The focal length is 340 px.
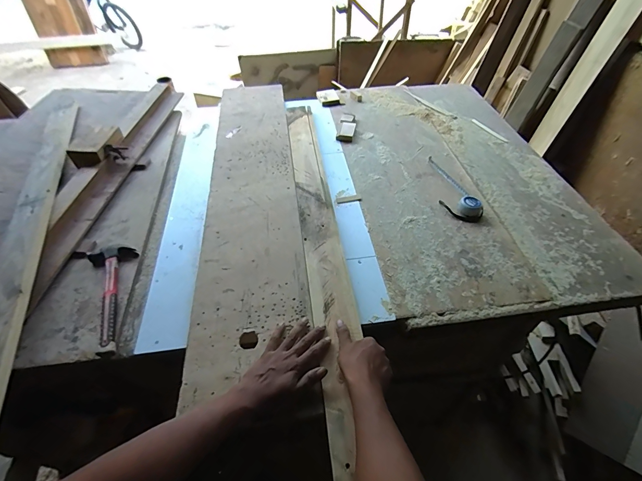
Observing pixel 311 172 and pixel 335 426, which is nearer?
pixel 335 426

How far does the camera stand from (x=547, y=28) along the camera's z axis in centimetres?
159.2

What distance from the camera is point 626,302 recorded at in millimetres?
715

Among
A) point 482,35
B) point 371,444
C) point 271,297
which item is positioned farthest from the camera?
point 482,35

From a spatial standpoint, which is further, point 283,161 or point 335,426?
point 283,161

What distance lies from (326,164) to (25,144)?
3.048 ft

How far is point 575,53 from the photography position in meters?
1.429

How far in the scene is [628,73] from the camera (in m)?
1.270

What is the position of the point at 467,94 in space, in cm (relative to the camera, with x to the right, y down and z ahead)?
(56.4, -56.2, 130.6)

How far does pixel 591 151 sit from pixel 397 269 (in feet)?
4.362

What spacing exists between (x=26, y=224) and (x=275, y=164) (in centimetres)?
60.3

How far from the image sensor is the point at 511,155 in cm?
104.8

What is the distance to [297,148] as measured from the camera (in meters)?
1.047

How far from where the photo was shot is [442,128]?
3.791 ft

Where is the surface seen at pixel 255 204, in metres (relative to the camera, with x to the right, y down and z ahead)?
(-0.170, -0.095, 0.883)

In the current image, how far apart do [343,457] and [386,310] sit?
27.6 cm

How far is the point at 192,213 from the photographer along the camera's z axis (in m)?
0.886

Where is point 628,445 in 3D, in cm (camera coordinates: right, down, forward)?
(97.7, 65.3, 107.8)

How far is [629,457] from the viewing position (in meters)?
1.066

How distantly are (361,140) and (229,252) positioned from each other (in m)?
0.595

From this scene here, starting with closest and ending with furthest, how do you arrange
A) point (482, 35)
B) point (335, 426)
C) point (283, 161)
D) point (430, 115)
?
point (335, 426), point (283, 161), point (430, 115), point (482, 35)

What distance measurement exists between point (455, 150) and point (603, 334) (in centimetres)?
86.1

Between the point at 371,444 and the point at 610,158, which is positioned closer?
the point at 371,444
